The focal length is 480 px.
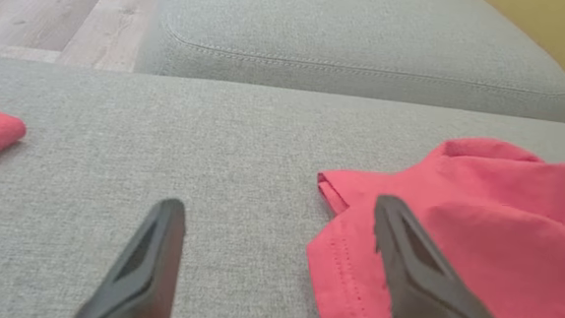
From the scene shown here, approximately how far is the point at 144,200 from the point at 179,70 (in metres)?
0.319

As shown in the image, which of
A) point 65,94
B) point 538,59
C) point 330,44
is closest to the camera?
point 65,94

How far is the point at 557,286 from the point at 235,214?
14.1 cm

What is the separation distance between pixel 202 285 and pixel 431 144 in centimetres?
20.2

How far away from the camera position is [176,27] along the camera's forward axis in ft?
1.802

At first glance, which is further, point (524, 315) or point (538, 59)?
point (538, 59)

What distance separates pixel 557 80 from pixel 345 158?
45.7 cm

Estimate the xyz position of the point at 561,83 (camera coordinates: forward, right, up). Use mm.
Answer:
(616, 357, 97)

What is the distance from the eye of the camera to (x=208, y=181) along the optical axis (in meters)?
0.255

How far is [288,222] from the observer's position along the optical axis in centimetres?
23.8

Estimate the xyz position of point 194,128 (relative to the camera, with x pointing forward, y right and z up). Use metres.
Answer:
(0.301, -0.055, 0.019)

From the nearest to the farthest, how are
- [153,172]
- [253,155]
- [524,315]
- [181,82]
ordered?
[524,315], [153,172], [253,155], [181,82]

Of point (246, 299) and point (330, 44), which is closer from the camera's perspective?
point (246, 299)

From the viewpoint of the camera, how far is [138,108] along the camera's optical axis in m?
0.316

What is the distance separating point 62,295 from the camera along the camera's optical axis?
184mm

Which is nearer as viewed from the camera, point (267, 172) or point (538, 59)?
point (267, 172)

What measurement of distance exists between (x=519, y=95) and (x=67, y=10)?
4.160ft

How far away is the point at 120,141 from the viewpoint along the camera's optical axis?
27.6 cm

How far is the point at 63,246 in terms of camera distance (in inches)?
8.01

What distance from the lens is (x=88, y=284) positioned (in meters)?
0.190

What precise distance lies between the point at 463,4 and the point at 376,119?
47.9 cm

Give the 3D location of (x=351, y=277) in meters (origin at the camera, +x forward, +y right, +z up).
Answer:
(0.188, 0.027, -0.046)

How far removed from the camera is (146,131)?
29.0 centimetres
